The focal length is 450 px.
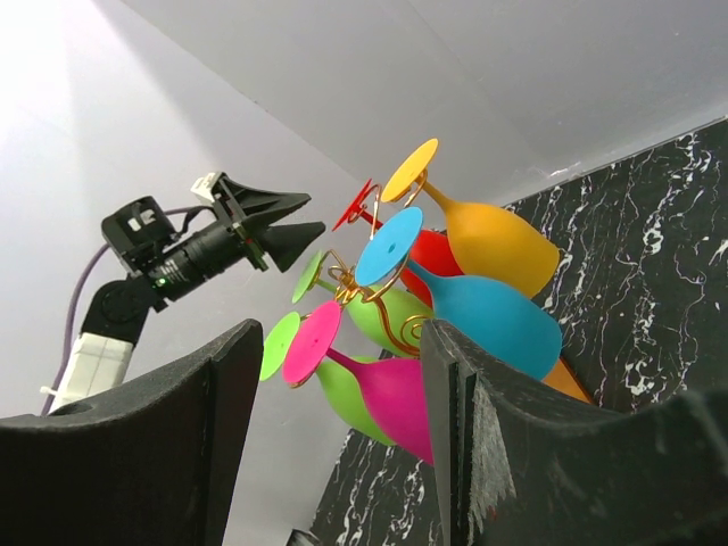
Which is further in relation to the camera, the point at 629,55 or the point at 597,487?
the point at 629,55

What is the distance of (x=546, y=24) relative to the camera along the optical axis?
615mm

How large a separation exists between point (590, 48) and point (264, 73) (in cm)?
59.8

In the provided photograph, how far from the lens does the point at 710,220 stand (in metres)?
0.52

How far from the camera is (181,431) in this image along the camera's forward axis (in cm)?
7.9

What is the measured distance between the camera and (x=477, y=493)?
3.30 inches

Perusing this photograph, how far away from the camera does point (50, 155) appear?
760mm

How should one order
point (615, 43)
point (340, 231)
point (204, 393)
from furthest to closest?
1. point (340, 231)
2. point (615, 43)
3. point (204, 393)

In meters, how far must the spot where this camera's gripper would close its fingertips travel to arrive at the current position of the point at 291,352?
0.25

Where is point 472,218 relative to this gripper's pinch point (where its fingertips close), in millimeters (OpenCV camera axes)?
(112, -73, 281)

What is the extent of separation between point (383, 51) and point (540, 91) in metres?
0.27

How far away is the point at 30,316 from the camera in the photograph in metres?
0.71

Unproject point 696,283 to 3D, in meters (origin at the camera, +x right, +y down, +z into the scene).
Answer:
(0.371, 0.007, 0.495)

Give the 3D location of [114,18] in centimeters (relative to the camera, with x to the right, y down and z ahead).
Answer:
(-47.9, -49.4, 84.6)

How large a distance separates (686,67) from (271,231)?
0.58 metres

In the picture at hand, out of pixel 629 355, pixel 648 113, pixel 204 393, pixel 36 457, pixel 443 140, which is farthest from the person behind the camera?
pixel 443 140

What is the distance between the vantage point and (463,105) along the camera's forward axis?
0.78 m

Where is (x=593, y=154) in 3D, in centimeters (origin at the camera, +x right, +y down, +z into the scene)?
(38.5, -20.8, 74.9)

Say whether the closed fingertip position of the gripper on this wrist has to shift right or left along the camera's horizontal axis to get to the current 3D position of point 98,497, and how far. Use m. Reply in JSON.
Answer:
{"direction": "left", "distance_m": 0.026}

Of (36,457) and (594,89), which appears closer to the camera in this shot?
(36,457)

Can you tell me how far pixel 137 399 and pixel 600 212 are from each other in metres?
0.73

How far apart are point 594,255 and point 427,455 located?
41.9 cm

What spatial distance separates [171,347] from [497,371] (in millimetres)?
818

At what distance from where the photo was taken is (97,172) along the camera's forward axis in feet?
2.60

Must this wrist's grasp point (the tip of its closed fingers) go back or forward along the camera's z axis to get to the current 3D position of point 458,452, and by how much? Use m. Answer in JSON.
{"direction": "back", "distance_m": 0.052}

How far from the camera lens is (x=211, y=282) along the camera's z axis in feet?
2.83

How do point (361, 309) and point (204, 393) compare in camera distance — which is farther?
point (361, 309)
